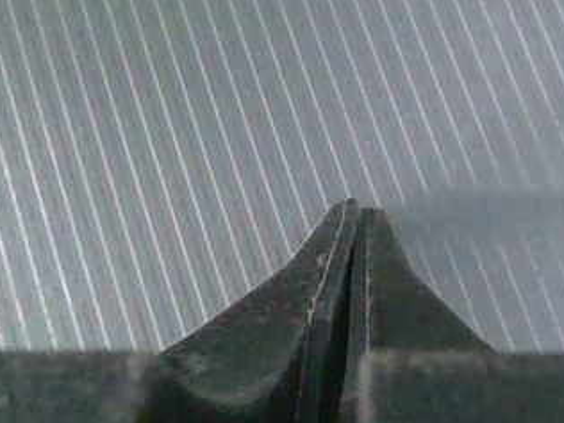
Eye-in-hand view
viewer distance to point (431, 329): 3.4 in.
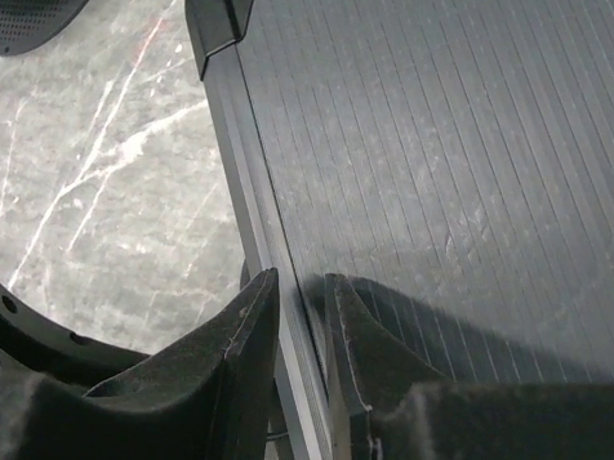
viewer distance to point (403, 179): 5.5 in.
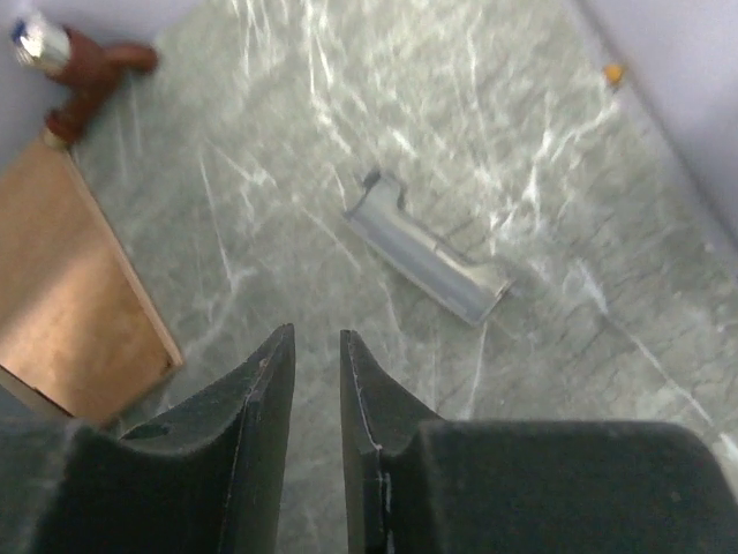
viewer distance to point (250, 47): 13.4 in.
